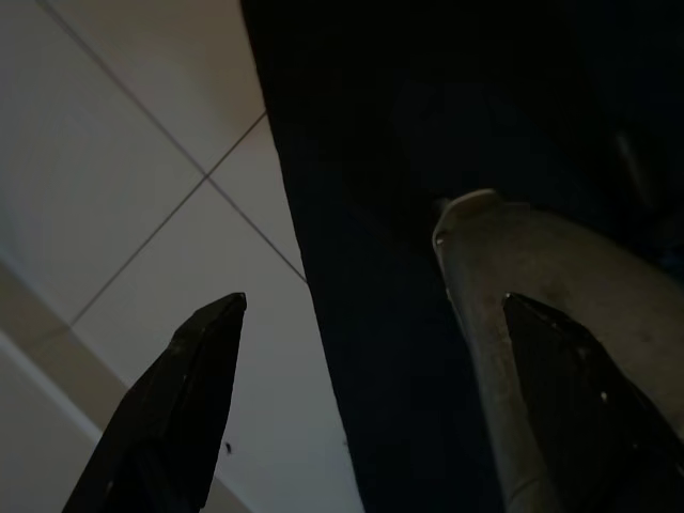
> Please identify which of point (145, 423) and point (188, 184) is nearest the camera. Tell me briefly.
Going with point (145, 423).
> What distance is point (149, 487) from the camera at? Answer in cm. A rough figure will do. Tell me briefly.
7 cm or so.
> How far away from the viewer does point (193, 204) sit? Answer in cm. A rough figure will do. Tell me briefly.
60 cm.
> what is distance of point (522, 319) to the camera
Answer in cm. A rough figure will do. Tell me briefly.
Approximately 10 cm.
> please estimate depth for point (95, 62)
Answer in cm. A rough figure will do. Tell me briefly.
About 57 cm.
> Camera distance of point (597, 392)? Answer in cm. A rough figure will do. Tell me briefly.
Maybe 7 cm.
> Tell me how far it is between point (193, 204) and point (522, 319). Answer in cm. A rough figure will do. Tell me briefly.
57 cm or so.
